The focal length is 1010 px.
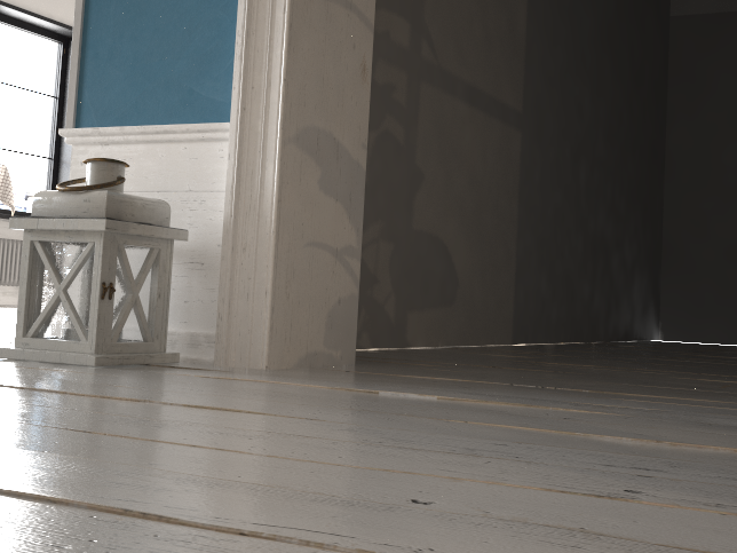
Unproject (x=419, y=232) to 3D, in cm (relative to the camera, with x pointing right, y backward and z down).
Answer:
(21, -410, -18)

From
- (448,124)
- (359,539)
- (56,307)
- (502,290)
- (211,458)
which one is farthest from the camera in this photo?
(502,290)

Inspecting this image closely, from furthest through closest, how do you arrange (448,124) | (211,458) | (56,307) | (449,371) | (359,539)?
(448,124) → (449,371) → (56,307) → (211,458) → (359,539)

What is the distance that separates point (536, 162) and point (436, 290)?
136 cm

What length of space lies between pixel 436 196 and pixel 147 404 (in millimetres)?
2794

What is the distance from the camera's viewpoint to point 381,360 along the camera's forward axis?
3.09 meters

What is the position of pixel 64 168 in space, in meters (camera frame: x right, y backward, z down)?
(-2.88, -9.82, -1.03)

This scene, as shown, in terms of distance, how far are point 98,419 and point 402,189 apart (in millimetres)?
2702

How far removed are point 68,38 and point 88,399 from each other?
9.00 metres

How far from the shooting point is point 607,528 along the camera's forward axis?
79 cm

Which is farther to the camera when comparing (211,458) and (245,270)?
(245,270)

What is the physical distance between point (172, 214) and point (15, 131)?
4896 centimetres

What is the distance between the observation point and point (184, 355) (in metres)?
2.55

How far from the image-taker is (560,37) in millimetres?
5577

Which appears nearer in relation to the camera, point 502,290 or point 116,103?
point 116,103

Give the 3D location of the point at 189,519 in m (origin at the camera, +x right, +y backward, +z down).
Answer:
(-0.13, -0.76, 0.18)

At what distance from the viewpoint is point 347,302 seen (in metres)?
2.74

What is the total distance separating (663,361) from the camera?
3.99 metres

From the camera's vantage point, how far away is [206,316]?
255 cm

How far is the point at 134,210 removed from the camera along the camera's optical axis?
2.38 m

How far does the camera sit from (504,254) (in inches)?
194

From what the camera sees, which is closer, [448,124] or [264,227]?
[264,227]

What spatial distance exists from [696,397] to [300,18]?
1296mm
